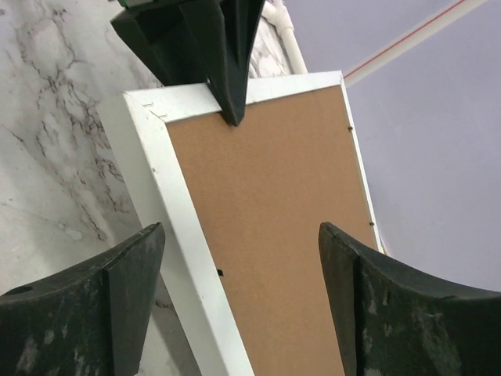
the brown fibreboard backing left-right relation to gripper: Right.
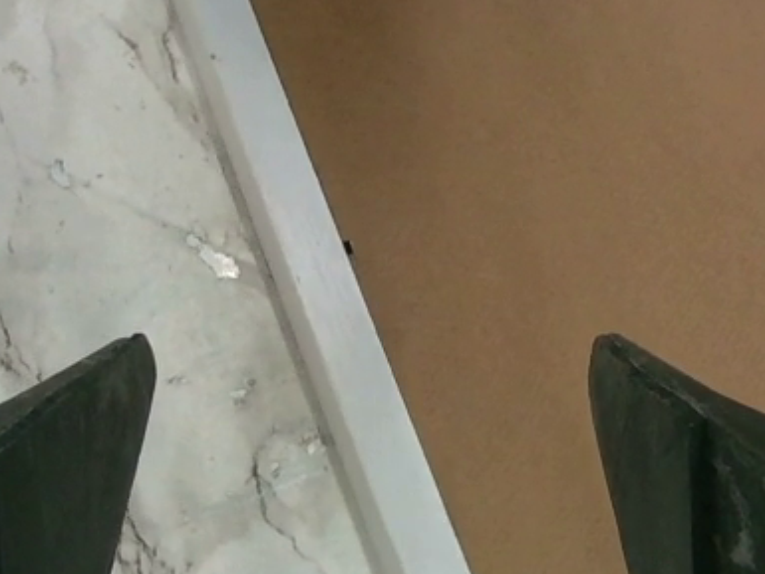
the brown fibreboard backing left-right relation to gripper: Right.
